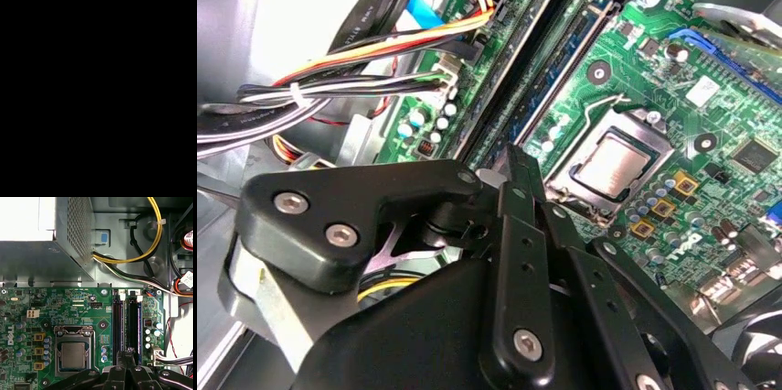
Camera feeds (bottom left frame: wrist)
What's the depth of the processor @ [74, 354] in this frame (m)?
0.202 metres
In three-dimensional space, how far apart are the white end clips @ [122, 296] and the processor @ [74, 354] (m)?
0.097 metres
To pick up the processor @ [74, 354], how wide is it across (m)?
0.030 metres
